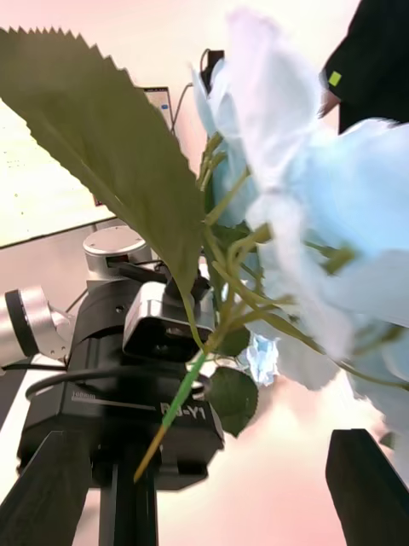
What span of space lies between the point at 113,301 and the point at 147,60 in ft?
6.157

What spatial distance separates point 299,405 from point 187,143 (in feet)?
5.514

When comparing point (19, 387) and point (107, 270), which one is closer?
point (107, 270)

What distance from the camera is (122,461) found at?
187mm

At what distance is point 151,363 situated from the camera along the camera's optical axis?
205mm

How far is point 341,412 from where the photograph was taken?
504mm

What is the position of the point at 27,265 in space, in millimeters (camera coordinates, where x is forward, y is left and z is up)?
(2185, 1130, 55)

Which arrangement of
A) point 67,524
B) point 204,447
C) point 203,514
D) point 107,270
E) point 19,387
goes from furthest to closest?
point 19,387 > point 203,514 > point 107,270 > point 204,447 > point 67,524

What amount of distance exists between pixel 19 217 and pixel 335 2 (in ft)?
5.999

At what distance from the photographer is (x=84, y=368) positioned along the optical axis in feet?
0.672

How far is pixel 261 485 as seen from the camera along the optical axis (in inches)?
16.60

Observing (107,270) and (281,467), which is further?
(281,467)

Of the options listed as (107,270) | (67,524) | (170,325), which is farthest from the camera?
(107,270)

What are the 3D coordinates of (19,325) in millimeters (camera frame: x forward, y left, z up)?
(300, 163, -46)

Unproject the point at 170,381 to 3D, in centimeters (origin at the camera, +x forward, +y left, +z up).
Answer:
(21.1, 1.8, -6.8)

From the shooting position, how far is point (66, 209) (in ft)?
5.536

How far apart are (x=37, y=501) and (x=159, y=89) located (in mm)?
2004

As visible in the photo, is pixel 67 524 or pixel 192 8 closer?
pixel 67 524

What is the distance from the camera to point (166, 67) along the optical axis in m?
1.756

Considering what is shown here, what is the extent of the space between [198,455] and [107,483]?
0.058 m

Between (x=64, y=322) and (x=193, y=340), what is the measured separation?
0.200 meters

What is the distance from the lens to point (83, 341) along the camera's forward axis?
0.764 ft

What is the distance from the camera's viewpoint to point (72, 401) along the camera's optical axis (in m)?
0.180
